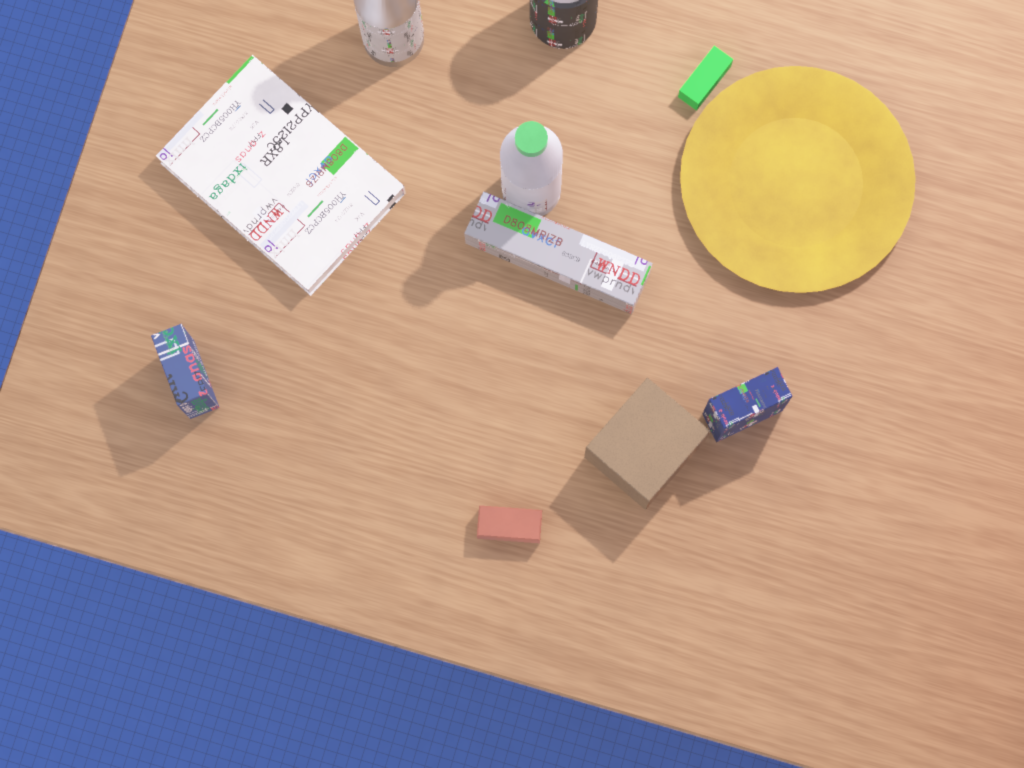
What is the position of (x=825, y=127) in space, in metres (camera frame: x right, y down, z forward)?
(0.309, -0.253, 2.089)

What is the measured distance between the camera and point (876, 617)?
2.005 metres

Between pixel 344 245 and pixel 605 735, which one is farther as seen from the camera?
pixel 605 735

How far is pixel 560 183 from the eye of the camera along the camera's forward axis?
203.3cm

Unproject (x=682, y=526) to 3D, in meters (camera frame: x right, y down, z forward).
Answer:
(0.163, 0.136, 2.023)

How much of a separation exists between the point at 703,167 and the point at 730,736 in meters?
0.549

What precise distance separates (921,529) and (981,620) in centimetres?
10.2

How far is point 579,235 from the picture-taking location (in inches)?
80.10

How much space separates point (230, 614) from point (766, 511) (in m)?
0.879

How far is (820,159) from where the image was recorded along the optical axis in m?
2.083

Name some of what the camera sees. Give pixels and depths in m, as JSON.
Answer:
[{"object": "block", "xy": [705, 78], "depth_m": 2.080}, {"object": "plate", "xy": [797, 179], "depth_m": 2.080}]

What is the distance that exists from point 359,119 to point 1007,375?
68.1 cm

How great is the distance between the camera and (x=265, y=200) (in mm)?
2058

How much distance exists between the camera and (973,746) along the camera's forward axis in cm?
198.3

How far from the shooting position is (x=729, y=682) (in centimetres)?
199.6

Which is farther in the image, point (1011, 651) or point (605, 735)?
point (605, 735)

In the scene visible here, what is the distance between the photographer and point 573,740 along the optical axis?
8.587 ft

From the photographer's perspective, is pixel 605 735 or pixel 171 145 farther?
pixel 605 735
